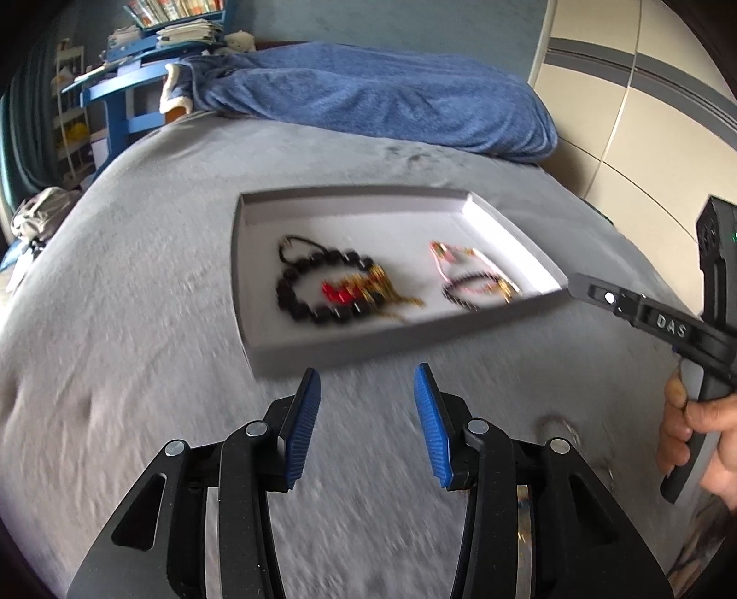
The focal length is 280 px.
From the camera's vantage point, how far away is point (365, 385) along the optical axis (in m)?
0.168

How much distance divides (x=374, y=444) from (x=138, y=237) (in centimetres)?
30.3

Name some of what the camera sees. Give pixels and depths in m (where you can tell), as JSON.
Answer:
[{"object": "dark purple bead bracelet", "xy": [465, 288]}, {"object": "blue blanket", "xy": [369, 102], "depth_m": 0.709}, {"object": "black bead bracelet", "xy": [295, 300]}, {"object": "shallow white tray", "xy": [355, 201], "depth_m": 0.300}]

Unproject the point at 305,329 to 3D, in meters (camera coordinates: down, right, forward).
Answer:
(0.016, -0.043, 0.186)

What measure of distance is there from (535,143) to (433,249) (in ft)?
2.819

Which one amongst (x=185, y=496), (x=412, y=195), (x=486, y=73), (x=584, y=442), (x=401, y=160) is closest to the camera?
(x=185, y=496)

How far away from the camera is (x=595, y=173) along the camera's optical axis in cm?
102.8

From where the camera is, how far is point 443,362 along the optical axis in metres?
0.189

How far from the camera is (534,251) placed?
275 mm

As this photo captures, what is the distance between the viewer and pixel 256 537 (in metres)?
0.040

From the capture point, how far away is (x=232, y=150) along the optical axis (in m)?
0.445

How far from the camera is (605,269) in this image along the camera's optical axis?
379mm

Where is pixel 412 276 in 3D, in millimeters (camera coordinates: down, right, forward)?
(-25, 38, 249)

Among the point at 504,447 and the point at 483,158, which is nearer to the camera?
the point at 504,447

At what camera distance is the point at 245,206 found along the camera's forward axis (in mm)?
254

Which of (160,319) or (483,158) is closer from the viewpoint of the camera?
(160,319)

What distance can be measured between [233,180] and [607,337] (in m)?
0.528

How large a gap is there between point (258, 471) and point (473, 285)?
0.779ft
